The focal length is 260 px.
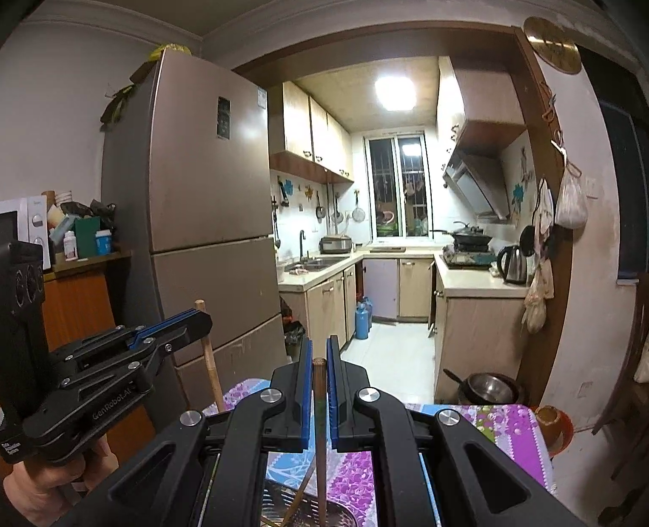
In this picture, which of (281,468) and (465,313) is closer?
(281,468)

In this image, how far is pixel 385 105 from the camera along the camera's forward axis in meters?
2.275

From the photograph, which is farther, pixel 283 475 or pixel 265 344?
pixel 265 344

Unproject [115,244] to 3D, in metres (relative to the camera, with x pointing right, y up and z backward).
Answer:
(-0.708, 0.074, -0.682)

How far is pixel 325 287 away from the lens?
1.804 meters

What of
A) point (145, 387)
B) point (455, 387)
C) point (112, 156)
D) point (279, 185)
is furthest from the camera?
point (279, 185)

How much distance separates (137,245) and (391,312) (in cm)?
264.5

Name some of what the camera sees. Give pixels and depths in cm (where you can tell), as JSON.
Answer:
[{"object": "tall fridge", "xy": [208, 223], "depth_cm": 78.4}, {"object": "metal bowl", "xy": [488, 387], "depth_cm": 109.6}, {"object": "darker chopstick", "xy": [319, 444]}, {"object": "metal holder", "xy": [340, 516]}]

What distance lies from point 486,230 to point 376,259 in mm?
1244

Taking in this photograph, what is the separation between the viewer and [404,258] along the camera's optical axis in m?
2.716

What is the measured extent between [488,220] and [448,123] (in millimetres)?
869

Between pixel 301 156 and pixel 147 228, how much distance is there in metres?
1.458

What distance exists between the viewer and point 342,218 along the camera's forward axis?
3.322 metres

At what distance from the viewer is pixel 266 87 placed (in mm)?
1400

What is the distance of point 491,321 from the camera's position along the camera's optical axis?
1161 mm

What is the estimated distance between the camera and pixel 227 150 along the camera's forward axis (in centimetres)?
83.6

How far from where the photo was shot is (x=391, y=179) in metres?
3.176

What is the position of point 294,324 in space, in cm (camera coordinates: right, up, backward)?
(-18.5, -37.4, -158.6)
